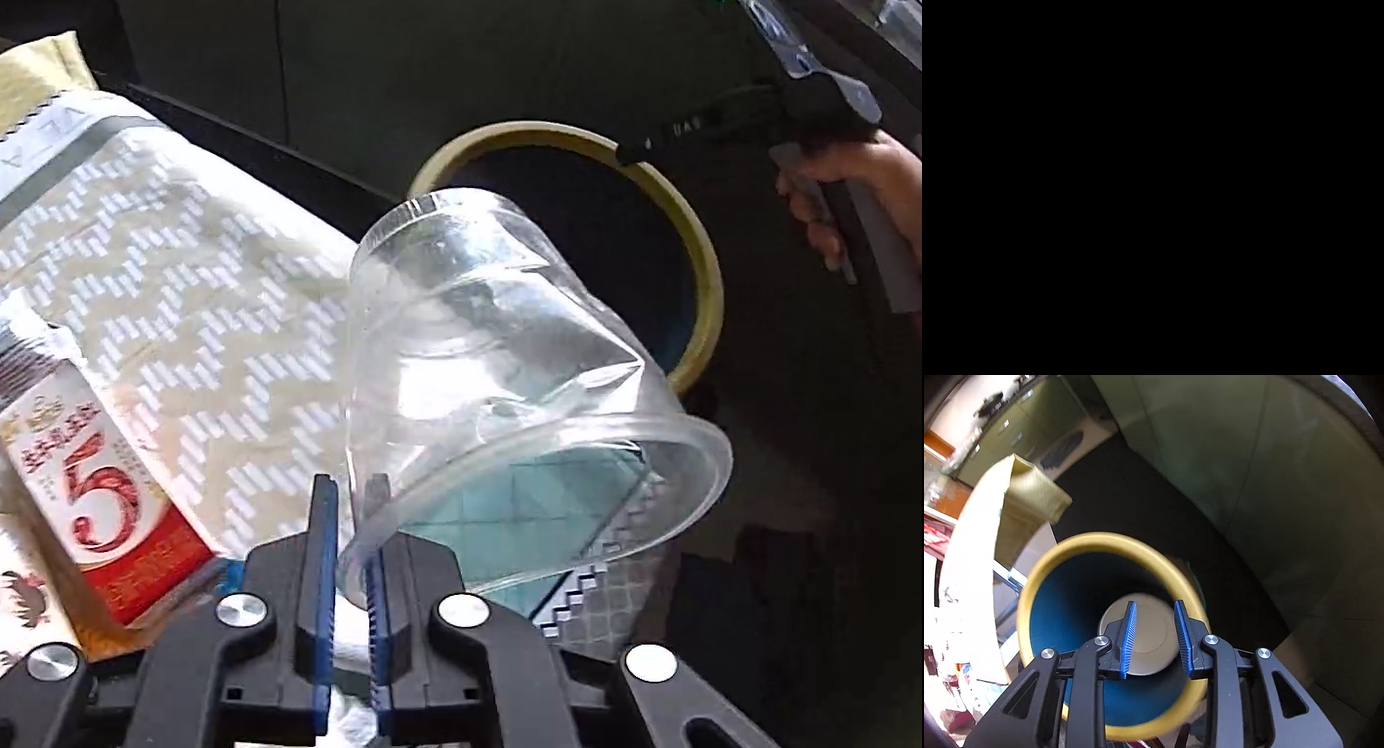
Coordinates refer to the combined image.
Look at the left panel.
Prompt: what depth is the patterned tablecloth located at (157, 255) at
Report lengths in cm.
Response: 28.5 centimetres

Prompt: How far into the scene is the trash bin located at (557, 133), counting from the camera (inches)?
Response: 16.9 inches

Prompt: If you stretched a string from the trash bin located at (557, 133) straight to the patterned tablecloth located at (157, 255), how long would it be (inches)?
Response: 11.9 inches

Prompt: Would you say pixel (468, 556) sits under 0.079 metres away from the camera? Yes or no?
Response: no

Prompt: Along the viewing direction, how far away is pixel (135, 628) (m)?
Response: 0.197 metres

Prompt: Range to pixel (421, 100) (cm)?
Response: 83.5 centimetres

